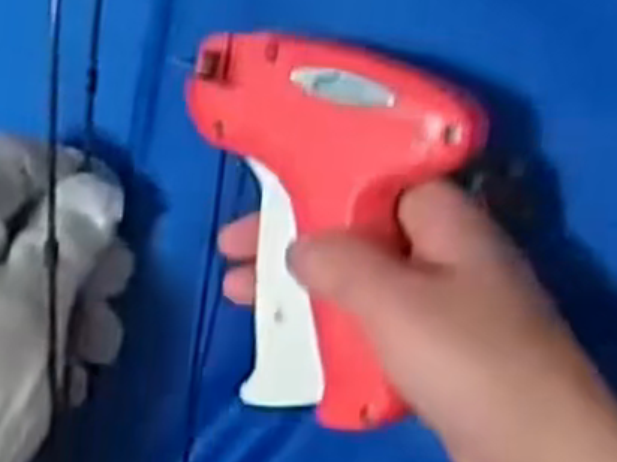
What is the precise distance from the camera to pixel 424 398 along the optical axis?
0.31m

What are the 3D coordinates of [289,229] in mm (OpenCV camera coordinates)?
(-6, 0, 357)

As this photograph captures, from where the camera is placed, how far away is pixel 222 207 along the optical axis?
384 millimetres

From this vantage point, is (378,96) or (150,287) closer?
(378,96)

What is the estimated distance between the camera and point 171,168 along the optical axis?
0.39m

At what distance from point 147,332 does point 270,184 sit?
79mm

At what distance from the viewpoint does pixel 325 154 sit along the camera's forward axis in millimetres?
345

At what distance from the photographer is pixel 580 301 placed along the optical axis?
35.3 centimetres

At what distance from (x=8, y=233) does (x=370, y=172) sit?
0.12 metres

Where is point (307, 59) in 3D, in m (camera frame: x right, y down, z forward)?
(0.000, -0.053, 0.348)

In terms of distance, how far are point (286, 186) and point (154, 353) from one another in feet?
0.29

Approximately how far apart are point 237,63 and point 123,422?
0.14m

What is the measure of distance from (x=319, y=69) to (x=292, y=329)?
84 millimetres

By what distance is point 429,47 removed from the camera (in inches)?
14.42

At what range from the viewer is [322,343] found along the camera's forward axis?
356 millimetres

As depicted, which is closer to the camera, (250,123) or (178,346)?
(250,123)

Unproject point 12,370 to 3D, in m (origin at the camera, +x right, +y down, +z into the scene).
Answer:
(-0.088, 0.042, 0.334)

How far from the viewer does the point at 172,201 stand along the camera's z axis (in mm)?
391

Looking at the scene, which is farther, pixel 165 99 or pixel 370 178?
pixel 165 99

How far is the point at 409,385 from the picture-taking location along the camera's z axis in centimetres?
31.5

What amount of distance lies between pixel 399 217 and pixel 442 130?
35mm
